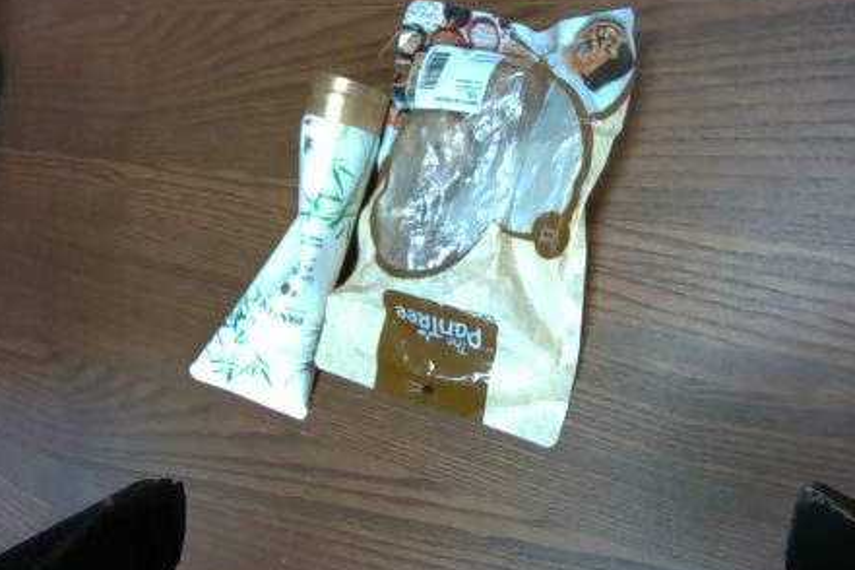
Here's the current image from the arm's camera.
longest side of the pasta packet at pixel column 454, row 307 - 218 mm
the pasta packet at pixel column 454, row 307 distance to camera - 345 mm
